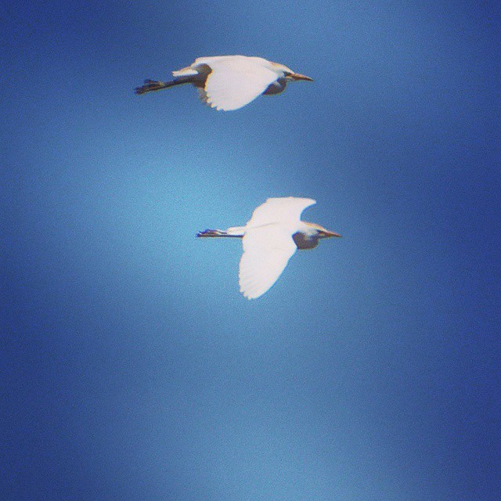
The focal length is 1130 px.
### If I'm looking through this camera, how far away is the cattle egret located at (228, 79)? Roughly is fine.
3.3 metres

